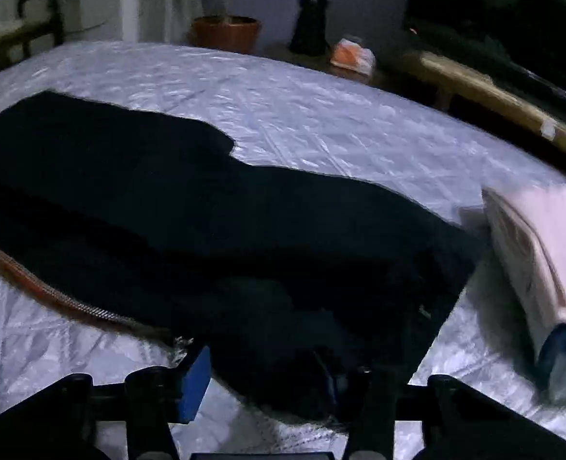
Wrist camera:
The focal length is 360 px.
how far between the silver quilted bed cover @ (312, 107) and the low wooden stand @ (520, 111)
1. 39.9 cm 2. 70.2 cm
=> 2.
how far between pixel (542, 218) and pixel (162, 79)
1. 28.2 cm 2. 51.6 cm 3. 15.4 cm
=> 2.
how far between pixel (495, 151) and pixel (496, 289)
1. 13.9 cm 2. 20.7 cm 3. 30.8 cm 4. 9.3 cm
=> 3.
